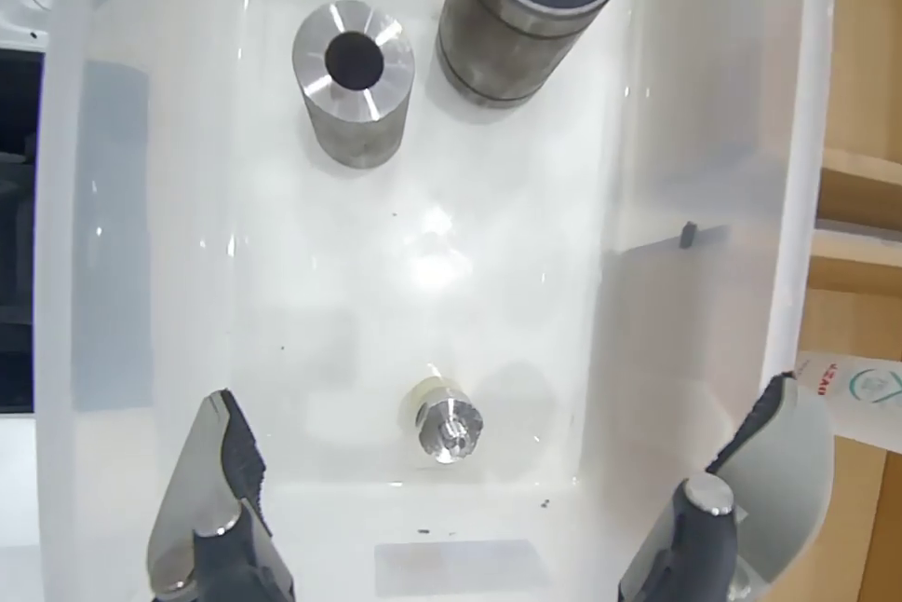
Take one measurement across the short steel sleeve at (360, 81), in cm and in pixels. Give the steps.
Actual size: about 3.7 cm
Opposite edges: (303, 101), (414, 64)
Size in pixels = sqrt((414 - 303)^2 + (101 - 64)^2) = 117 px
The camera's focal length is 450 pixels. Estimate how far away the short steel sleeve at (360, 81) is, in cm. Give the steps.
Depth = focal length * actual size / size in pixels = 450 * 3.7 / 117 = 14.2 cm
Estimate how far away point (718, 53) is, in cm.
15.2
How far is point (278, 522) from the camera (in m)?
0.202
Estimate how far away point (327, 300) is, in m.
0.194
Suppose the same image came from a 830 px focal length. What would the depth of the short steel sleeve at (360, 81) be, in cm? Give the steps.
Depth = focal length * actual size / size in pixels = 830 * 3.7 / 117 = 26.2 cm
